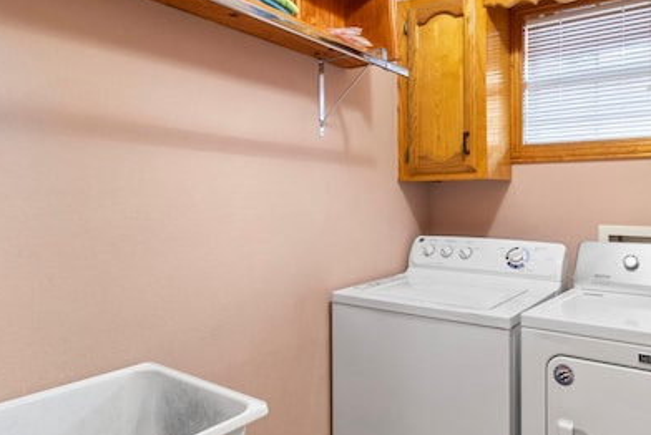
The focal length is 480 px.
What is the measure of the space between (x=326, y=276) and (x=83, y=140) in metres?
0.99

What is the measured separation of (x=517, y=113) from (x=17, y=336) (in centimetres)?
208

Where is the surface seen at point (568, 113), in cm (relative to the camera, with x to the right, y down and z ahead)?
(115, -49, 209)

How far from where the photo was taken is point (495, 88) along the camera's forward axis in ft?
7.00

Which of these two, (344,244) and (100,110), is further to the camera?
(344,244)

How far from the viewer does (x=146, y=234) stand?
1385 millimetres

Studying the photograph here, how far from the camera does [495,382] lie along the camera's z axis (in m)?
1.44

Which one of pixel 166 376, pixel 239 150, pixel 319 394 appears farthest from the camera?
pixel 319 394

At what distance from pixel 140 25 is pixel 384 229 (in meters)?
1.30

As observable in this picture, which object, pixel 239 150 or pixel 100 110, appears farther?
pixel 239 150

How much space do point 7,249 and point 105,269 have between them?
0.21 m

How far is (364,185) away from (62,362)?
1267 mm

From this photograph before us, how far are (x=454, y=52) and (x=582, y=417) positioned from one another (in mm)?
1556

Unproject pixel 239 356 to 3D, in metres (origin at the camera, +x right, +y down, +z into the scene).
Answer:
(-0.26, 0.45, 1.62)

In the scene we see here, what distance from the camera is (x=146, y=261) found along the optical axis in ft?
4.54

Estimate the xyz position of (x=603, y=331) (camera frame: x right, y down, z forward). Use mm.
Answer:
(784, 320, 1255)

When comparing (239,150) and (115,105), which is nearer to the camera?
(115,105)

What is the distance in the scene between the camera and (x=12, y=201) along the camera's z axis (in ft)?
3.78

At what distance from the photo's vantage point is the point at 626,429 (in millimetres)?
1219

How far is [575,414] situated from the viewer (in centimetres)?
131

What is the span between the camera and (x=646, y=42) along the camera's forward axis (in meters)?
1.86

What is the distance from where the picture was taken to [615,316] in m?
1.36

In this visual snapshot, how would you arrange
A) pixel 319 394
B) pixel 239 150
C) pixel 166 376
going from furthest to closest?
pixel 319 394
pixel 239 150
pixel 166 376
